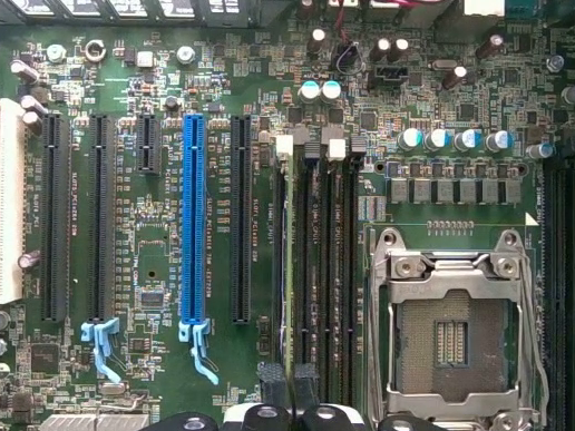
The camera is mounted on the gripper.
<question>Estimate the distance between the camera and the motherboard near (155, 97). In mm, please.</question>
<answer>approx. 197 mm</answer>
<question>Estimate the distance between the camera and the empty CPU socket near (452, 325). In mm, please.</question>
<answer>approx. 203 mm</answer>
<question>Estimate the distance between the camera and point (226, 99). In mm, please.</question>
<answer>approx. 199 mm</answer>
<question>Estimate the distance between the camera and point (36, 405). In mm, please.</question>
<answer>approx. 190 mm</answer>
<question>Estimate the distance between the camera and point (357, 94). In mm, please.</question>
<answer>approx. 204 mm</answer>
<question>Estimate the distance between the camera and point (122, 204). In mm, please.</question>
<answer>approx. 195 mm</answer>
